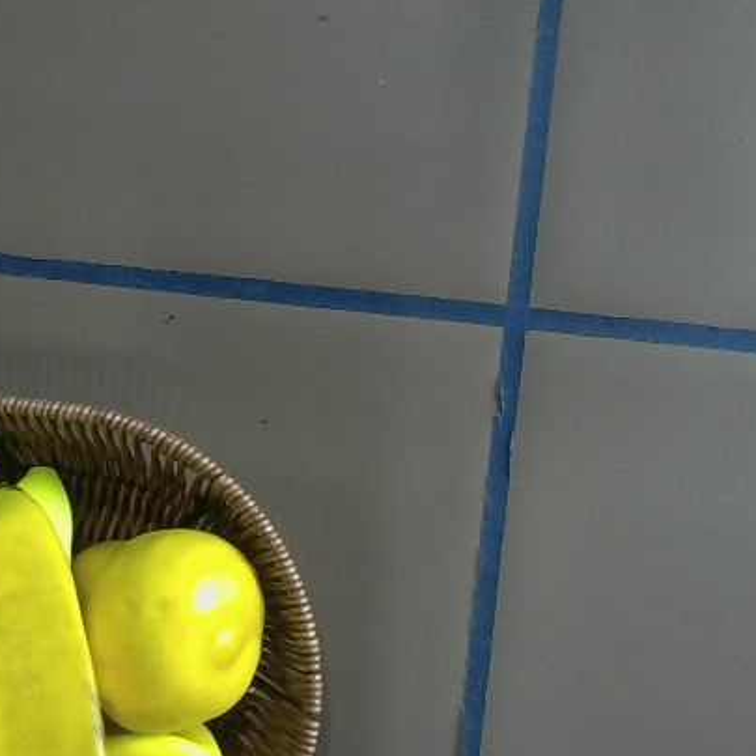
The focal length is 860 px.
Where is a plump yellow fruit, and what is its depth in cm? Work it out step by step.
Pixel: (168, 596)
Endpoints: (156, 530), (197, 720)
Apparent span = sqrt((197 - 156)**2 + (720 - 530)**2) = 194 px
Physical span ~ 7.4 cm
Distance from the camera = focal length * physical span / apparent span = 860 * 7.4 / 194 = 32.8 cm
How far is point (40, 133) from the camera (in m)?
0.407
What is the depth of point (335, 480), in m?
0.396
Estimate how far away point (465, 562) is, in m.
0.392
